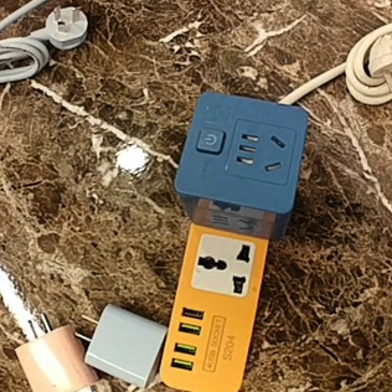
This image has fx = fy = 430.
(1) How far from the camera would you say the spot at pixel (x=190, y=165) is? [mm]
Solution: approx. 209 mm
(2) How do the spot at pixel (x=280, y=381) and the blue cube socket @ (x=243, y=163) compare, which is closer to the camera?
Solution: the blue cube socket @ (x=243, y=163)
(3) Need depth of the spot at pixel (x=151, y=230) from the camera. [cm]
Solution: approx. 29.3 cm
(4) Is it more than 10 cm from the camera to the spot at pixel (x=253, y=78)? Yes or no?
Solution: yes
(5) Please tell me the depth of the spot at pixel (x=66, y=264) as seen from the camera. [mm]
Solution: approx. 289 mm
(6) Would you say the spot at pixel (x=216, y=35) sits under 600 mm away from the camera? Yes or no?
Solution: yes
